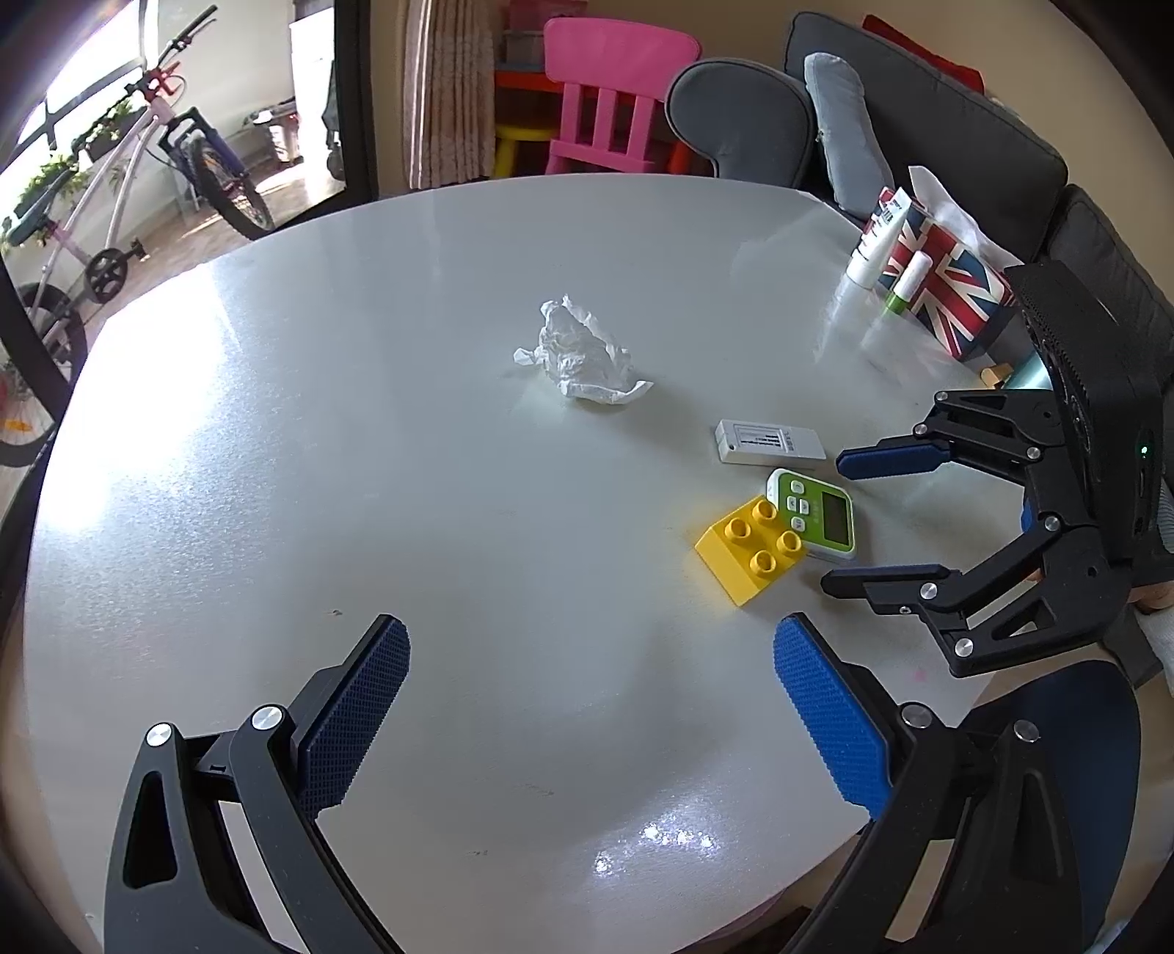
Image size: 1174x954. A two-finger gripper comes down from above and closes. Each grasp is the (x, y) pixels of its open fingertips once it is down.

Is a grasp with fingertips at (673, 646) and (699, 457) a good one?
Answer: No

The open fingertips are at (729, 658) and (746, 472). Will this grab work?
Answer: Yes

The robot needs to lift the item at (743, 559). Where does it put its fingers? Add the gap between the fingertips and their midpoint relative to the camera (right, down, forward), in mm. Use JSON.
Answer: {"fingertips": [[713, 502], [780, 608]], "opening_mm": 53, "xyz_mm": [63, 23, 176]}

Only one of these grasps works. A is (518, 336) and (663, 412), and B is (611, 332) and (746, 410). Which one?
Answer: A

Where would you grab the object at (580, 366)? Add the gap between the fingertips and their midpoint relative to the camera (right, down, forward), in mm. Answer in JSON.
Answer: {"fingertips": [[522, 401], [624, 332]], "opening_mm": 73, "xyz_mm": [-7, -64, 209]}

